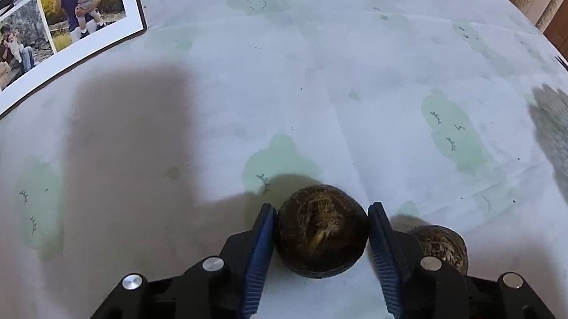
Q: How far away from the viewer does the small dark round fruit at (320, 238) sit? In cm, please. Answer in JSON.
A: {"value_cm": 10.4}
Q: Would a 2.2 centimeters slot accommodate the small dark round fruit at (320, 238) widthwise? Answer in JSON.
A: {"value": false}
